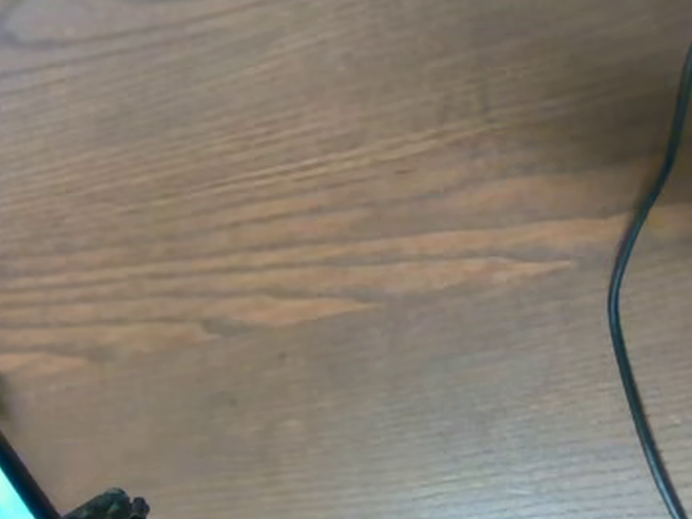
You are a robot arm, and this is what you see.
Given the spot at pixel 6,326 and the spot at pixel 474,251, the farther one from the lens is the spot at pixel 6,326.
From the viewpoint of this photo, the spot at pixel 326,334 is 0.346 m away.
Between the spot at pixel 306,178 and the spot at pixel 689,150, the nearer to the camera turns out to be the spot at pixel 689,150.
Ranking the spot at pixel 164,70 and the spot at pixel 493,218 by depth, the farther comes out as the spot at pixel 164,70.
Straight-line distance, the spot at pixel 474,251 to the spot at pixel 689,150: 0.115 m.
